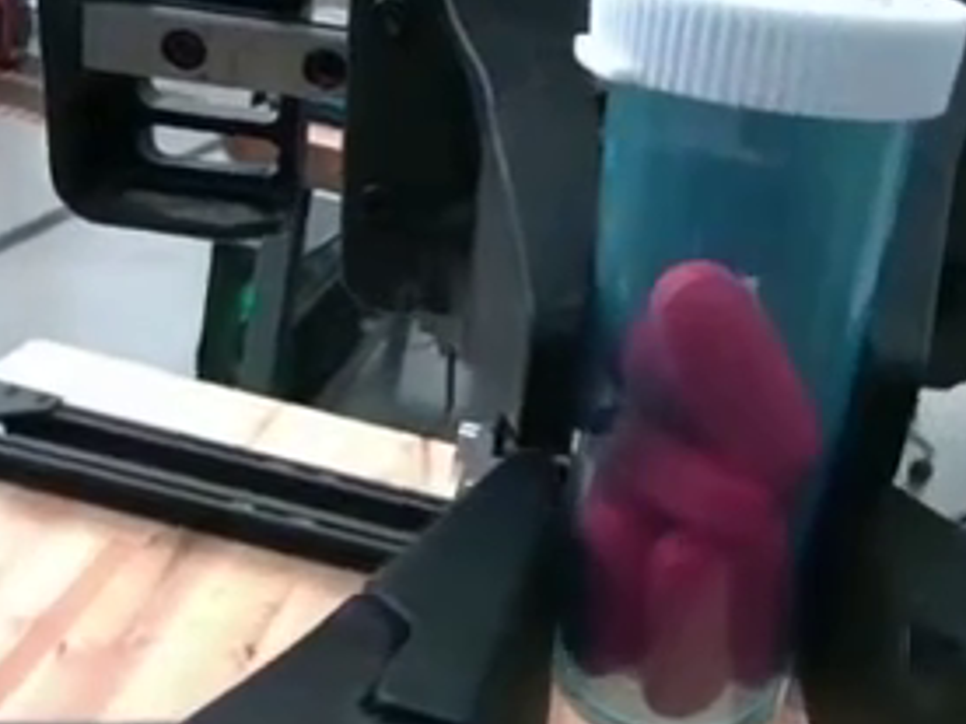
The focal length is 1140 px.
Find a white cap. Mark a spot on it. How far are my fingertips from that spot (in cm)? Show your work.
Where the fingertips would meet: pixel (682, 507), depth ≈ 11.0 cm
White cap: pixel (729, 26), depth ≈ 7.9 cm
Forward = object depth − fingertip depth = 7.9 − 11.0 = -3.1 cm
Right of the fingertips ≈ 0.0 cm
Down from the fingertips ≈ -3.9 cm
Distance = √(forward² + right² + down²) = √((-3.1)² + 0.0² + (-3.9)²) = 5.0 cm
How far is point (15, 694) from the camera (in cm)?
51.7
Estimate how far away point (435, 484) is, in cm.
76.7
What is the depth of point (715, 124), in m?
0.08
